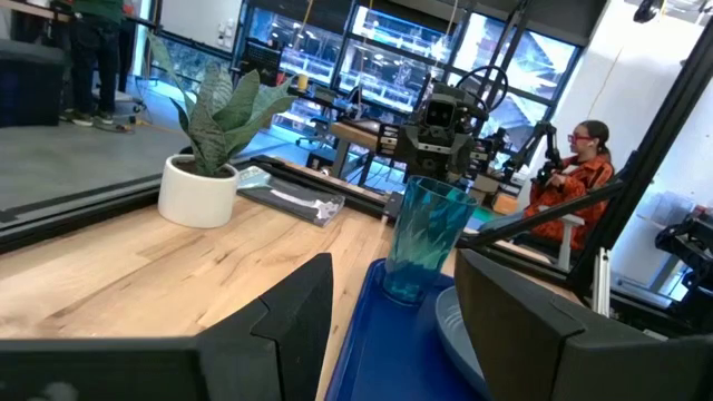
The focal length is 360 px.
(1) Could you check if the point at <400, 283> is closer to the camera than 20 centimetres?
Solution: No
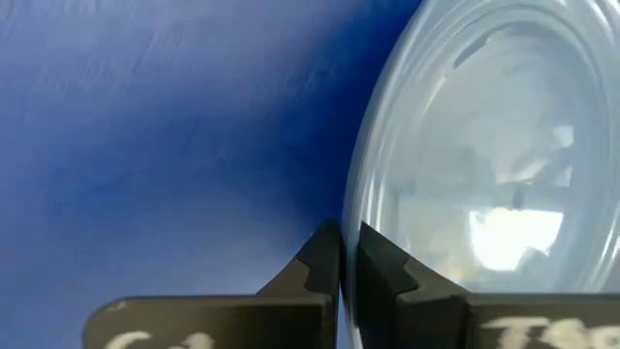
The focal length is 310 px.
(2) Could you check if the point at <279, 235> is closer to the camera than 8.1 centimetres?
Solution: No
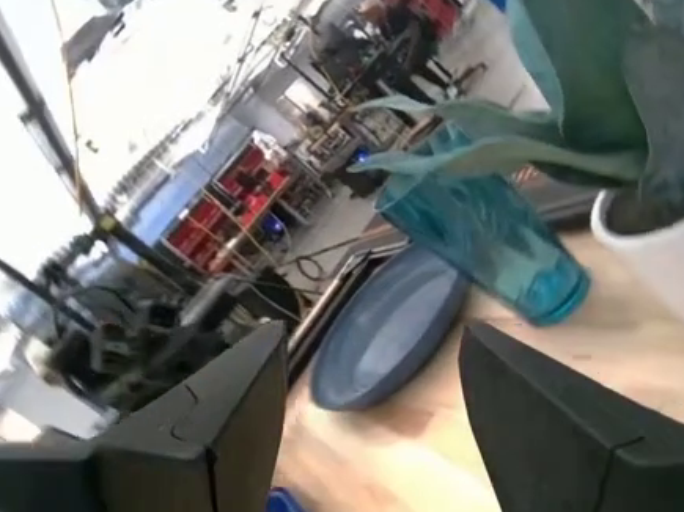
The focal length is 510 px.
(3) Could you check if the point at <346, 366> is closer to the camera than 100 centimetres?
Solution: Yes
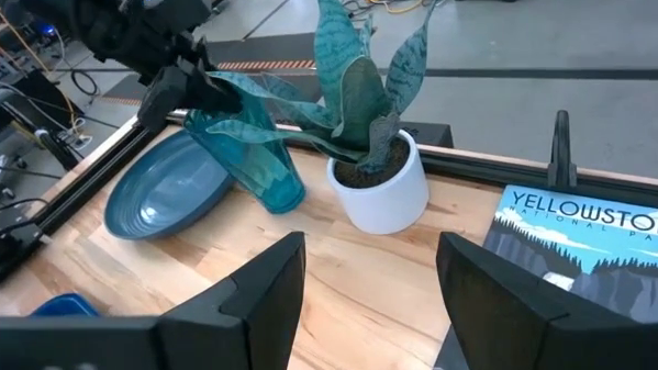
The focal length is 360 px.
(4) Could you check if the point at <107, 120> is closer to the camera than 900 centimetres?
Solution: Yes
